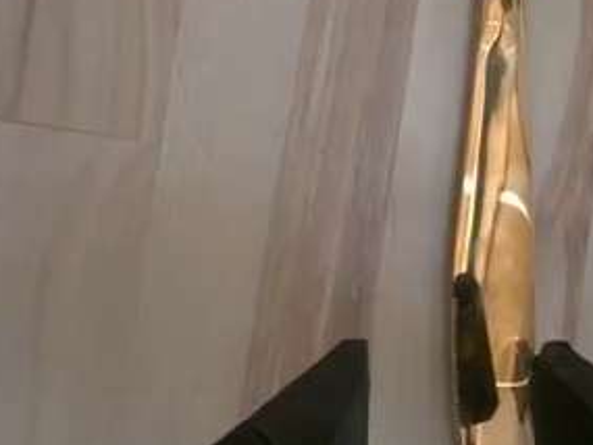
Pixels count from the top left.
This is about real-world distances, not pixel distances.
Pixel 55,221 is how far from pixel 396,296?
Just about 6.8 cm.
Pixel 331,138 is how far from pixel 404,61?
Just about 2.3 cm.
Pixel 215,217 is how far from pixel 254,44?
Just about 3.5 cm.
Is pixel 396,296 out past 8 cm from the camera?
yes
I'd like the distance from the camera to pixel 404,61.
Maybe 14.1 cm.
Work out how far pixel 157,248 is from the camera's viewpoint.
Its depth is about 13.4 cm.
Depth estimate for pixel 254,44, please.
Close to 13.8 cm.
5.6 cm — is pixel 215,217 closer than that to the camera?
no
